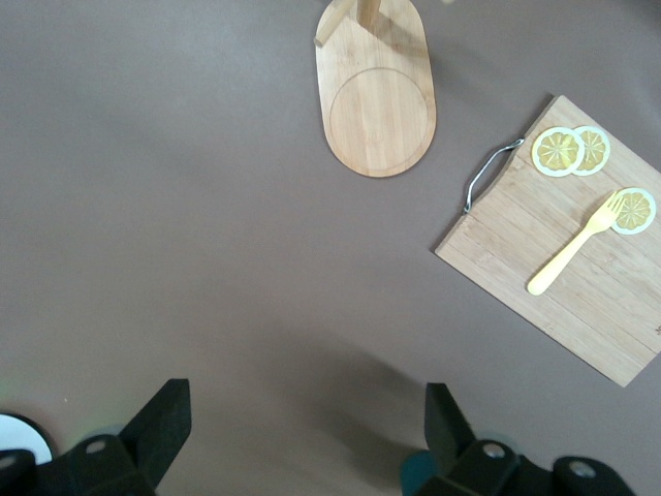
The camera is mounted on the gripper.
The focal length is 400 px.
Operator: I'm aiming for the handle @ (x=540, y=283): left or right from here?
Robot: Right.
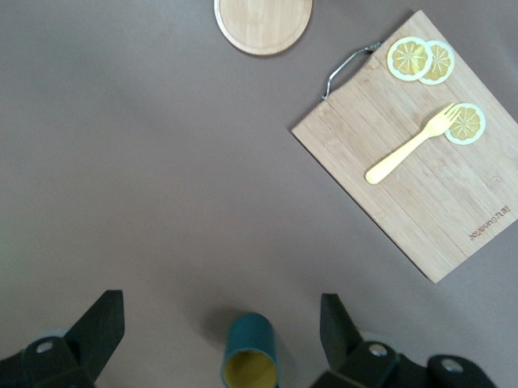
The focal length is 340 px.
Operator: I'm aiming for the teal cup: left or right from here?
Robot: Right.
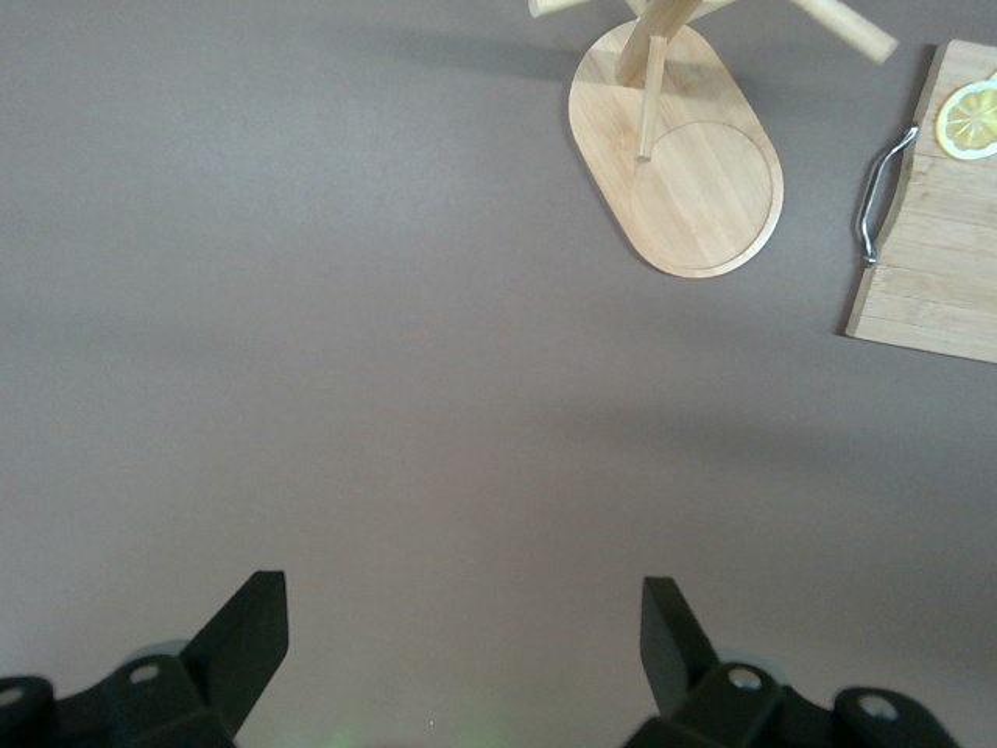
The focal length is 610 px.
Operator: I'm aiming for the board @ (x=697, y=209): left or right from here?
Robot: Right.
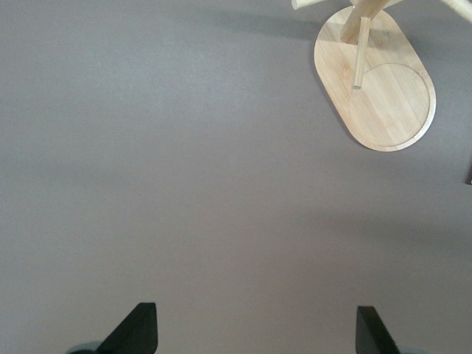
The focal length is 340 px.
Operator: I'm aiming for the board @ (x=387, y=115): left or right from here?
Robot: Right.
